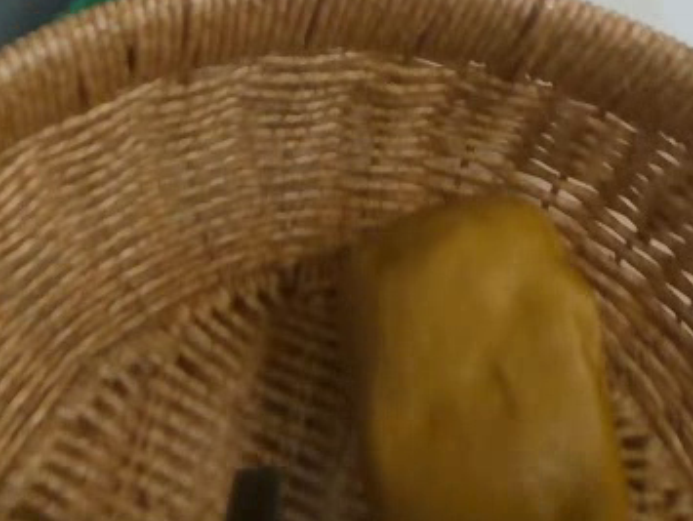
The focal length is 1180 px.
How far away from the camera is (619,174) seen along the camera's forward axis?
0.288 m

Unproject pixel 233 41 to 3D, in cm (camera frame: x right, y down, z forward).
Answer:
(-2.5, -4.9, 26.4)

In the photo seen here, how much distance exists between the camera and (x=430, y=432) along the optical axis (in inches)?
9.94

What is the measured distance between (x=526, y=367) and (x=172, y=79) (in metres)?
0.101

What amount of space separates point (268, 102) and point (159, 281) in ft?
0.166

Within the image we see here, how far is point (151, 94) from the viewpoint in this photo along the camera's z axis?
26.4cm

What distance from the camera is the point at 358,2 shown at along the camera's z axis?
267mm

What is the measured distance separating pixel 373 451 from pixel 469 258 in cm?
4.8

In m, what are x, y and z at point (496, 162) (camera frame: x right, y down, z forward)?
(0.037, -0.024, 0.294)

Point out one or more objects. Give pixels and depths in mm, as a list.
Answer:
- wicker basket [49,334]: 272 mm
- brown potato [487,400]: 252 mm

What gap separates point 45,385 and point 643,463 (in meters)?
0.147

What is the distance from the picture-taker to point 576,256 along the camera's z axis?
30.0cm

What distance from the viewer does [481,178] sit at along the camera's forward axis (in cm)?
29.6

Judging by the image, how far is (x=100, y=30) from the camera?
24.9 cm

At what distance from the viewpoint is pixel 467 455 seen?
9.81 inches
